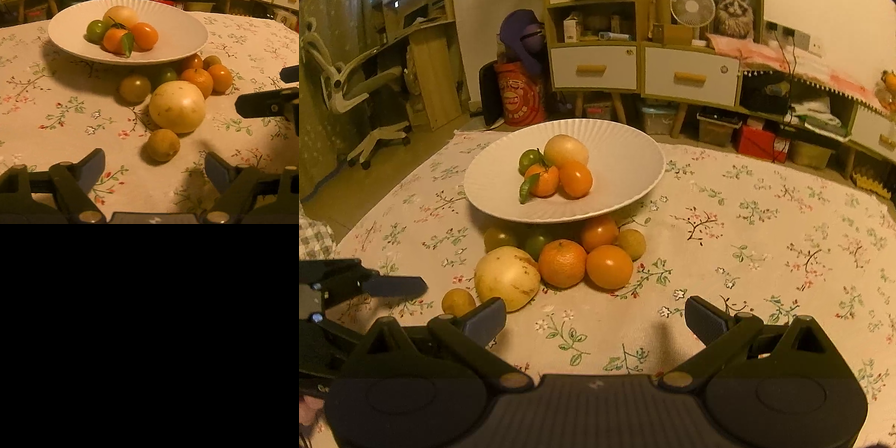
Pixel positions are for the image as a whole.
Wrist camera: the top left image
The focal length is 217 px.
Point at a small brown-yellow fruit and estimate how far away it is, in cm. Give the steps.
Position in the image: (163, 145)
Opposite edges: (152, 160), (172, 131)
Apparent span = sqrt((172 - 152)**2 + (160 - 131)**2) = 35 px
Actual span ~ 2.7 cm
Distance from the camera = focal length * actual span / apparent span = 217 * 2.7 / 35 = 16.7 cm
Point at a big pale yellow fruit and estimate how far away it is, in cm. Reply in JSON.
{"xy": [176, 107], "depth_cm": 17.7}
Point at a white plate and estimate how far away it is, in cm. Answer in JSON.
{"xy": [176, 45], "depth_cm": 27.9}
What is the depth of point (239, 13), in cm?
145.8
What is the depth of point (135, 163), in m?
0.166
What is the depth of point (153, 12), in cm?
33.9
